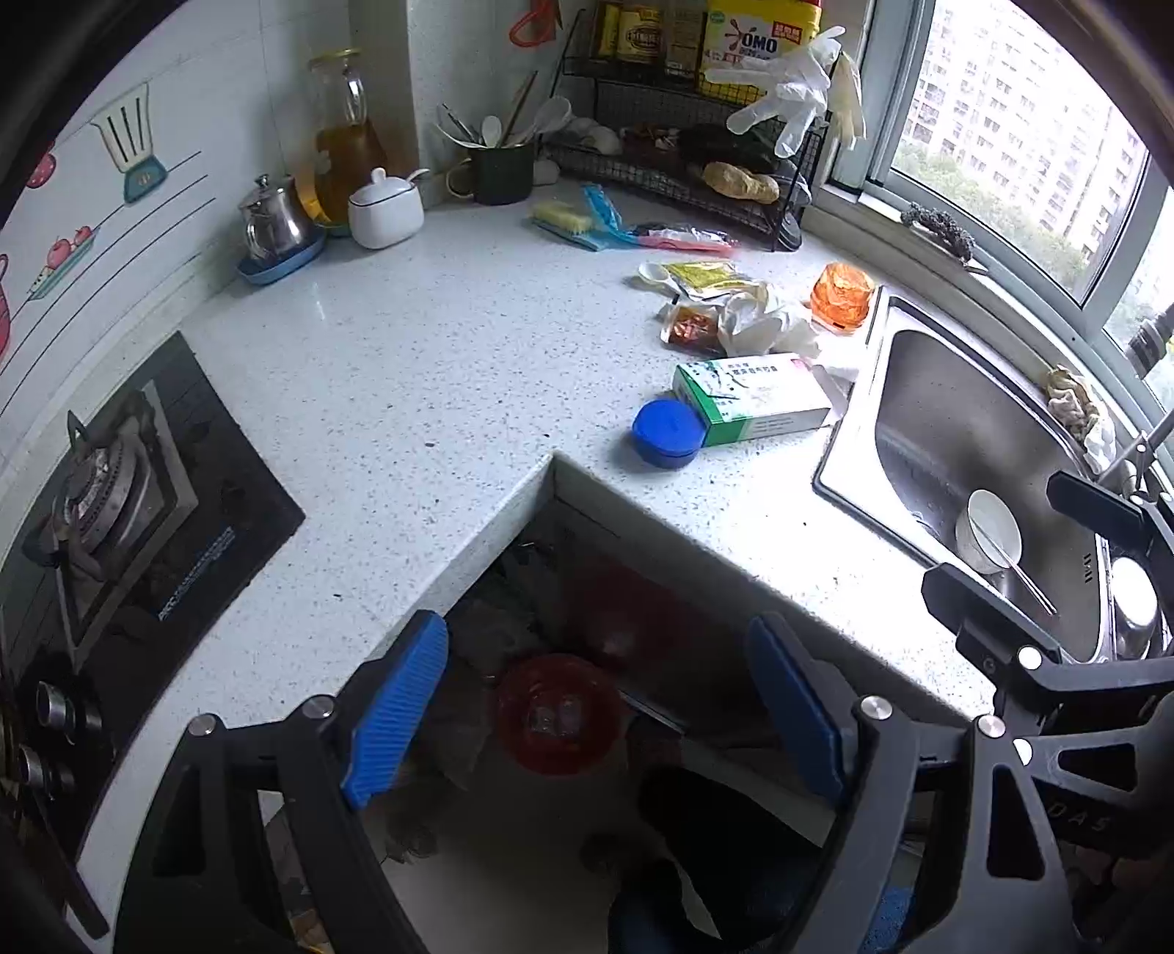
### Is a blue lid visible? Reply YES or NO.
YES

### Locate a speckled counter with one point.
<456, 353>

